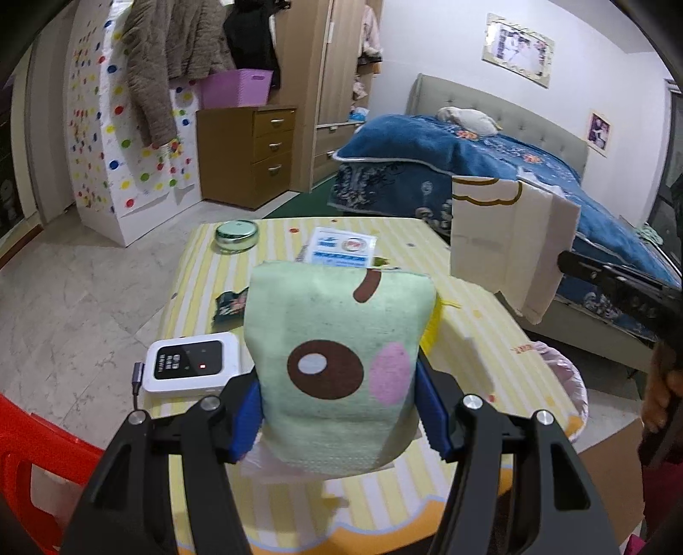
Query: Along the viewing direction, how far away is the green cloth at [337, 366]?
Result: Approx. 92 millimeters
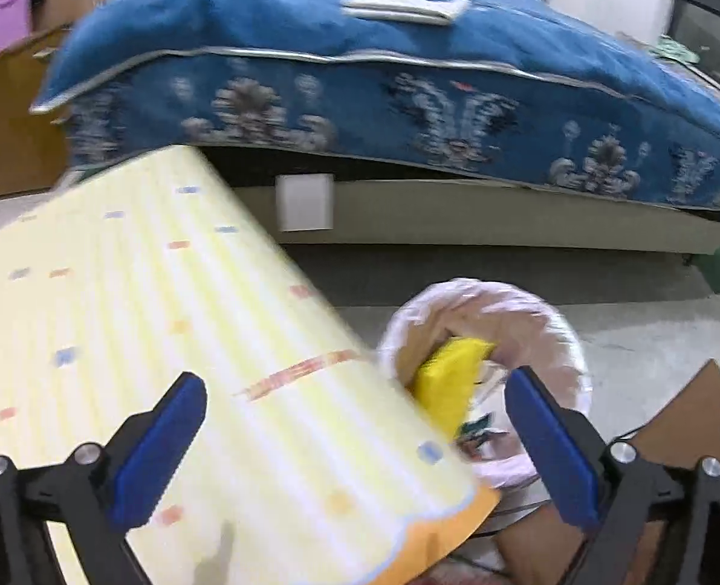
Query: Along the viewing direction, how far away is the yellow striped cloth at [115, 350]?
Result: Approx. 217 millimeters
